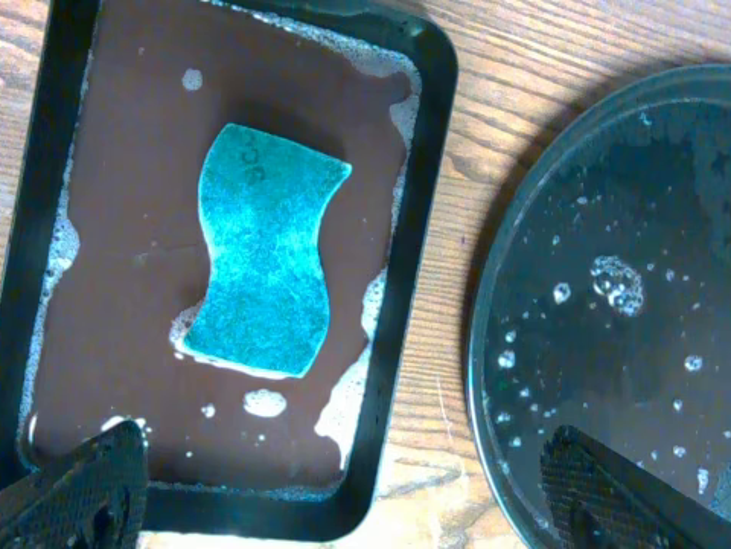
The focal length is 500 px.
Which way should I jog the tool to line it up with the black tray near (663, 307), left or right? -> Hmm, right.
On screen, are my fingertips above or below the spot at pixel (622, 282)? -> In the picture, the fingertips are below the spot at pixel (622, 282).
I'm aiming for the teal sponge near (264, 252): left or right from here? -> From what I can see, left.
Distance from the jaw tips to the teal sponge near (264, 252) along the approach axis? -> Roughly 15.7 centimeters.
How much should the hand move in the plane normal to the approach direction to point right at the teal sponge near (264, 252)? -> Move 4.0 centimeters left and 2.7 centimeters down.
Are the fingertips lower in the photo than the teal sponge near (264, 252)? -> Yes.
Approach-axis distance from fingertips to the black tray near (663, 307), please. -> That'd be 21.8 centimeters.
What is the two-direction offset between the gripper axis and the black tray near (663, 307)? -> Go 21.5 centimeters right and 9.3 centimeters down.
